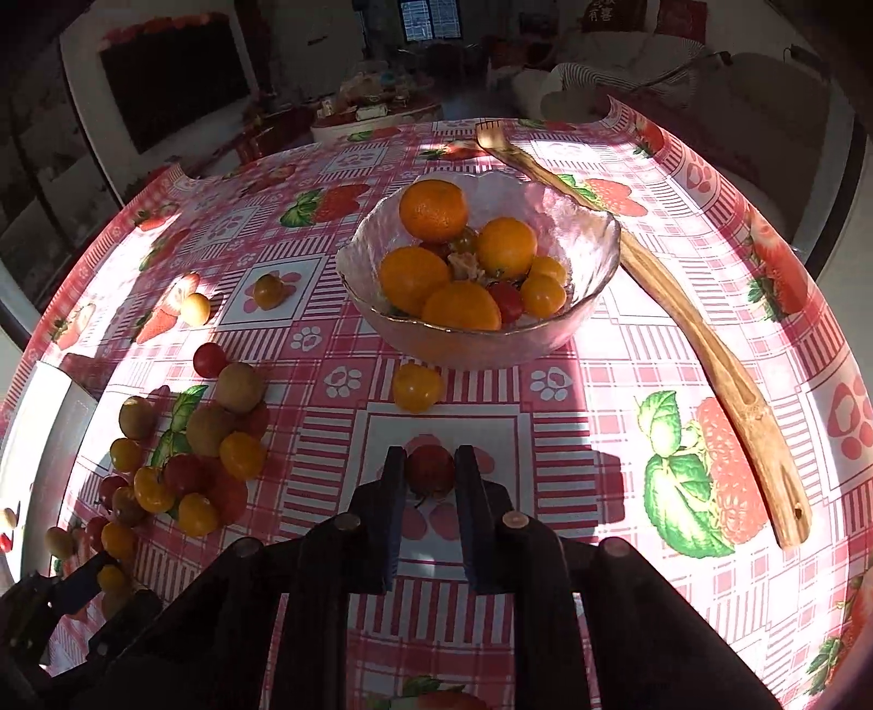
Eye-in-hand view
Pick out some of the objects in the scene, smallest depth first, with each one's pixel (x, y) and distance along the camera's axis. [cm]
- yellow cherry tomato: [197, 517], 11.0 cm
- yellow cherry tomato: [242, 455], 12.4 cm
- brown round fruit: [209, 424], 12.9 cm
- yellow cherry tomato: [416, 388], 13.2 cm
- brown round fruit: [239, 388], 14.1 cm
- glass bowl: [586, 242], 14.4 cm
- yellow cherry tomato: [542, 296], 14.7 cm
- yellow cherry tomato: [548, 266], 15.6 cm
- brown round fruit: [269, 291], 18.6 cm
- brown round fruit: [195, 309], 18.9 cm

